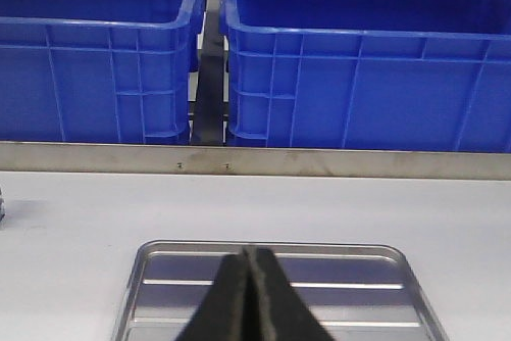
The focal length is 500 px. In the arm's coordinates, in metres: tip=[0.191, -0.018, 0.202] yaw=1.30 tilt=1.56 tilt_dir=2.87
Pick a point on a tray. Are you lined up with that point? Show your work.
Tray: at (361, 290)
Where the gripper would land if it went straight down: below the image
Gap right in the image ~ 0.103 m
Gap up in the image ~ 0.249 m
Image right, in the arm's axes = (cos(yaw), sin(yaw)) = (cos(1.30), sin(1.30)) = (0.267, 0.964)
Image up, in the arm's axes = (-sin(yaw), cos(yaw)) = (-0.964, 0.267)
Move = gap right * image right + gap up * image up = 0.103 * (0.267, 0.964) + 0.249 * (-0.964, 0.267) = (-0.213, 0.166) m
Goal = tip + move = (0.191, -0.018) + (-0.213, 0.166) = (-0.022, 0.148) m
Distance to move = sqrt((-0.213)**2 + 0.166**2) = 0.270 m
Lined up (within 0.02 m)? 0.270 >= 0.02, so no
